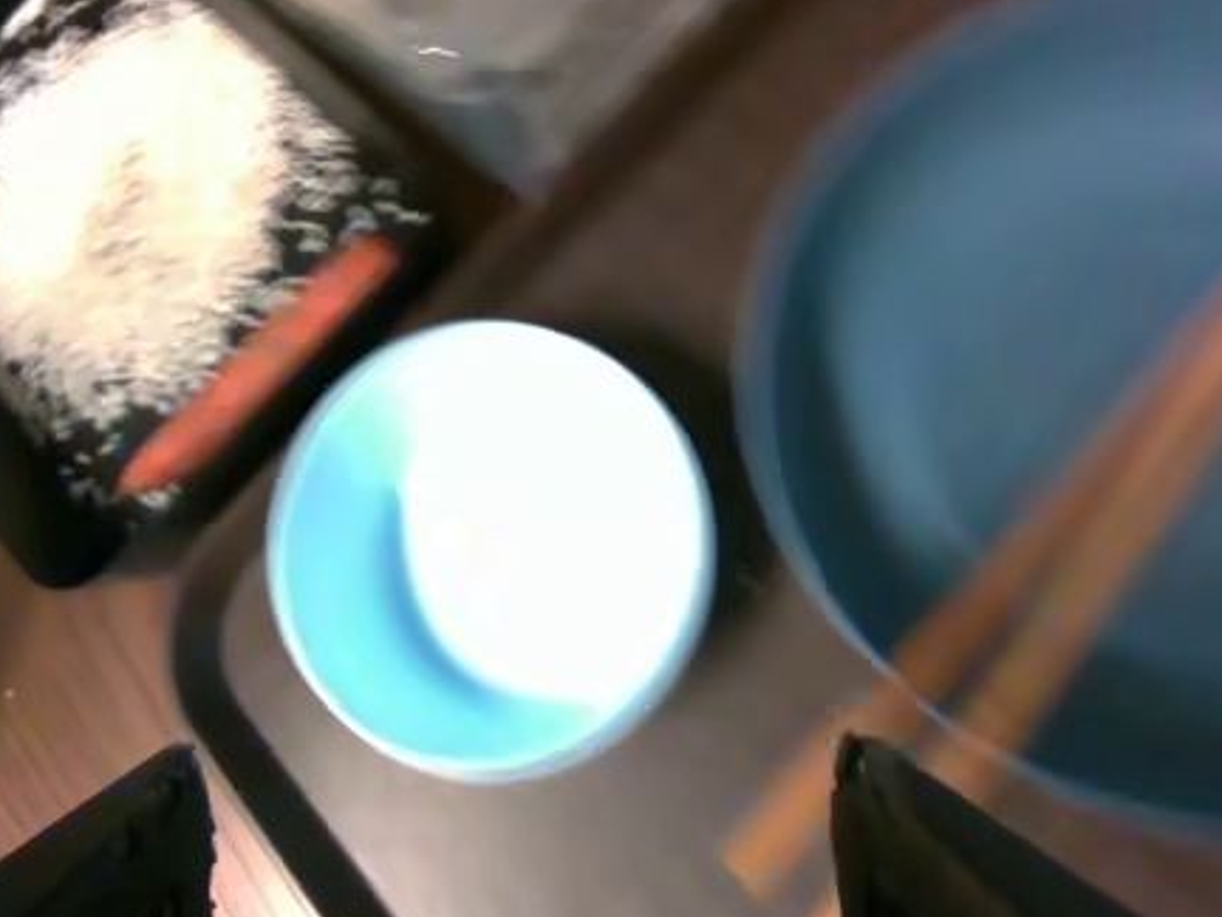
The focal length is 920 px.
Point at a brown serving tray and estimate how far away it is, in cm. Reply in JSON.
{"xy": [538, 887], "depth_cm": 26.8}
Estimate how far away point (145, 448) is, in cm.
31.9
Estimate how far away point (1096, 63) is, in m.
0.233
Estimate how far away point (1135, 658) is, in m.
0.230
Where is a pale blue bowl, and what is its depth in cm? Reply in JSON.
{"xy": [487, 541], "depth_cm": 29.0}
